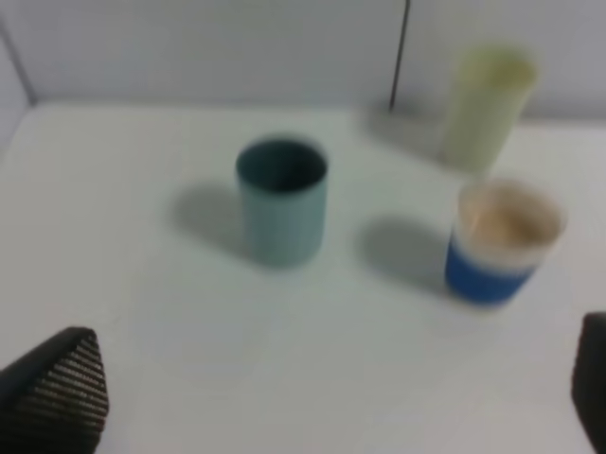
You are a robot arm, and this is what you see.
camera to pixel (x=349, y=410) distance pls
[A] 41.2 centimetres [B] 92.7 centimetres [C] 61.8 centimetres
A
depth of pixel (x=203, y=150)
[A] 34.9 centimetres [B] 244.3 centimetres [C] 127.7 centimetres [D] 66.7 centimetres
D
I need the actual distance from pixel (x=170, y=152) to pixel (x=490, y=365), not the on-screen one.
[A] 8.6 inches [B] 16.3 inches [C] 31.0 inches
B
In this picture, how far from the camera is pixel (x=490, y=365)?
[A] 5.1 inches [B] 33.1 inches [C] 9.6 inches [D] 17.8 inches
D
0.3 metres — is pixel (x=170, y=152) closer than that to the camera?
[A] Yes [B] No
B
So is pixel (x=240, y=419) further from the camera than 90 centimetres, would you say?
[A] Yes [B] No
B
